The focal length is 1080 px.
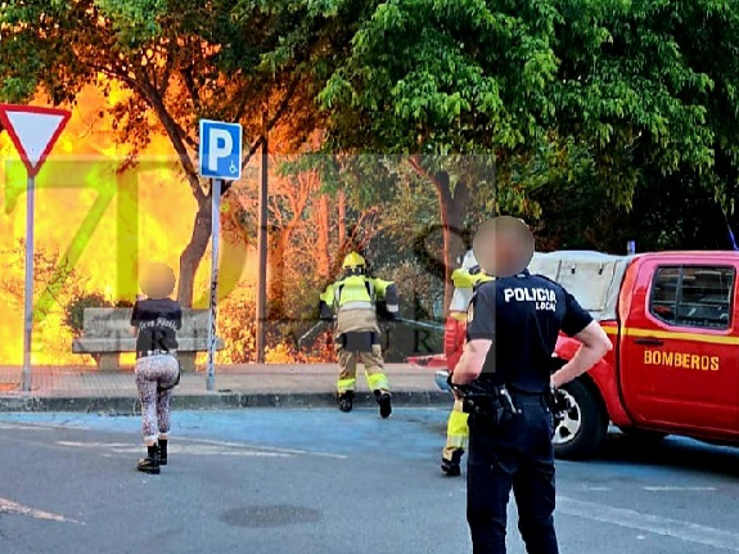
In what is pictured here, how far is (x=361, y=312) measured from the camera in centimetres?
1086

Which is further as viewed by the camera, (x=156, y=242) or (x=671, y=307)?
(x=156, y=242)

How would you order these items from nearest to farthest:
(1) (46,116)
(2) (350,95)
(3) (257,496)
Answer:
(3) (257,496) < (1) (46,116) < (2) (350,95)

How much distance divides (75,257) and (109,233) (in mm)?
1290

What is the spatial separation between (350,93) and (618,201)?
506 centimetres

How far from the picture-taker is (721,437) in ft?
27.1

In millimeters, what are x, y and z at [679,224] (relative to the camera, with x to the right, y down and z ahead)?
(5267, -907, 19263)

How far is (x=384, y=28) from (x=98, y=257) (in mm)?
14157

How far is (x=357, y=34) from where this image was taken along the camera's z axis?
40.4 ft

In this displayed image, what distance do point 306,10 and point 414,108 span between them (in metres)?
2.53

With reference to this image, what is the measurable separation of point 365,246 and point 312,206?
1719mm

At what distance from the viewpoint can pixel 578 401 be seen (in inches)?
348

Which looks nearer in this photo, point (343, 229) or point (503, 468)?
point (503, 468)

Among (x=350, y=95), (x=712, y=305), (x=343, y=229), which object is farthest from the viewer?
(x=343, y=229)

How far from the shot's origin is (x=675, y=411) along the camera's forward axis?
841cm

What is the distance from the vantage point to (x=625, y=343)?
8650 millimetres

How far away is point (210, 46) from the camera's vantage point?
15856 millimetres

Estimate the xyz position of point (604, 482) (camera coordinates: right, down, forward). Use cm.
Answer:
(168, 148, 803)

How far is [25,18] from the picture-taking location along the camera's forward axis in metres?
14.2

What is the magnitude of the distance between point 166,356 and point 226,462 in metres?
0.99

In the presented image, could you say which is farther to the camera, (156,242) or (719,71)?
(156,242)

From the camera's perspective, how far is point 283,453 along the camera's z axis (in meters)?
8.71

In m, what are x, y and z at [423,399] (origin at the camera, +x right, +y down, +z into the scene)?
(0.59, 1.36, 12.19)
